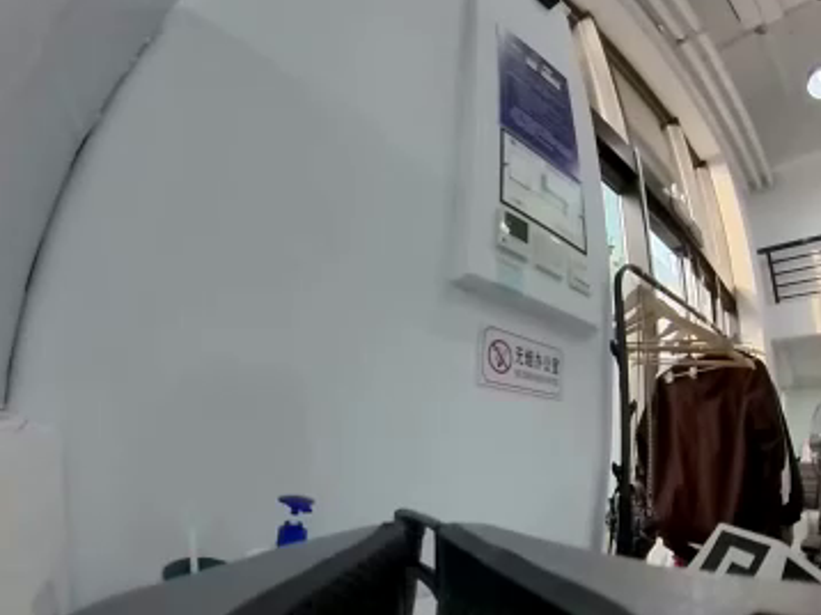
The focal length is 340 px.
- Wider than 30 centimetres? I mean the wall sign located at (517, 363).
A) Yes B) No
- B
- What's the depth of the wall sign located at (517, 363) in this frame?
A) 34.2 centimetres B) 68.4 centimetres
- B
